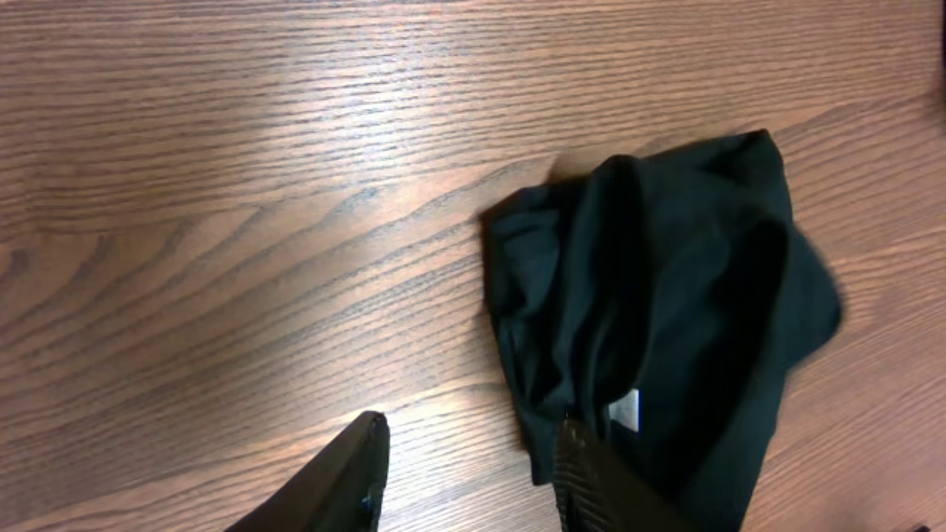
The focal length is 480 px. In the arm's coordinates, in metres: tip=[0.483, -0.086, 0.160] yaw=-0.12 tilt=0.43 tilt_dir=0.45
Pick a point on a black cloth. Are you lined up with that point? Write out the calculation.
Black cloth: at (606, 282)
Spot straight below the gripper: (355, 263)
Error right in the image ≈ 0.126 m
Error up in the image ≈ -0.011 m
Image right, in the arm's axes = (cos(yaw), sin(yaw)) = (cos(-0.12), sin(-0.12)) = (0.993, -0.120)
Image up, in the arm's axes = (-sin(yaw), cos(yaw)) = (0.120, 0.993)
Move = error right · image right + error up · image up = 0.126 · (0.993, -0.120) + (-0.011) · (0.120, 0.993) = (0.124, -0.026) m
New position = tip + move = (0.483, -0.086) + (0.124, -0.026) = (0.607, -0.112) m
Length of the move = √(0.124² + (-0.026)²) = 0.127 m
Lined up (within 0.02 m)? 0.127 ≥ 0.02, so no
